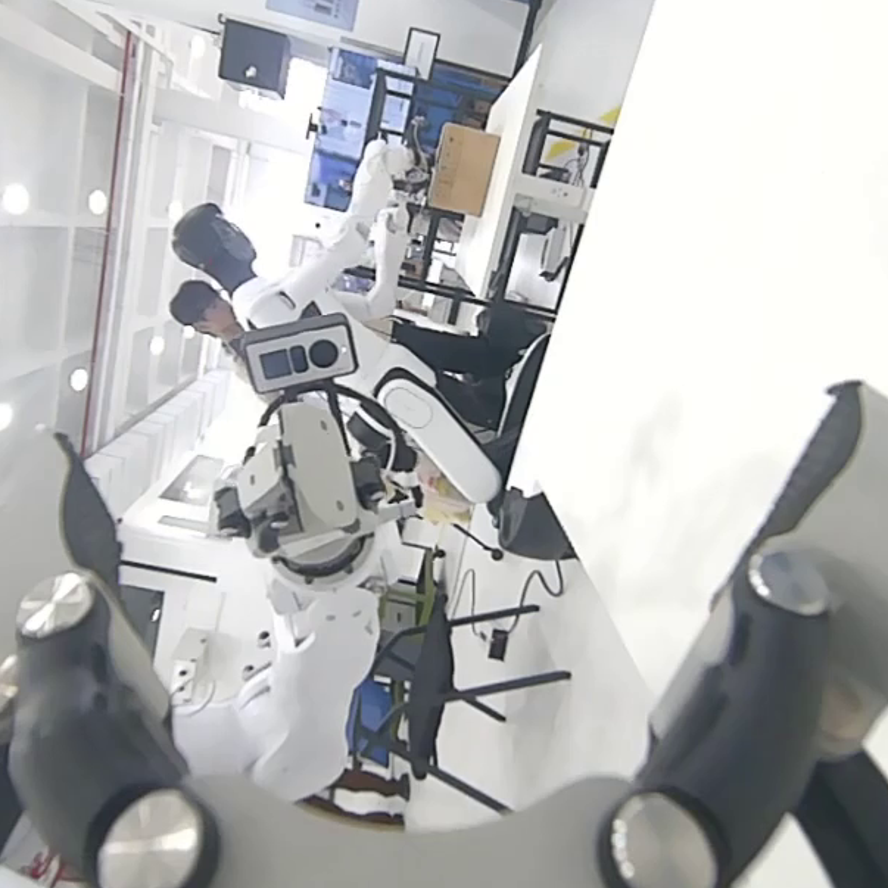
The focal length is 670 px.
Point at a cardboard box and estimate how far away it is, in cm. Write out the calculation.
Position in the image: (463, 165)
Edge pixels: (454, 211), (473, 128)
Size in the image = √((473 - 454)² + (211 - 128)²) = 85 px
Actual size ≈ 22.7 cm
Distance = focal length × actual size / size in the image = 670 × 22.7 / 85 = 178.9 cm
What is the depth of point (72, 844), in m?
0.062
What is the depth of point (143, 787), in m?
0.065
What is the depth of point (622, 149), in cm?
61.5
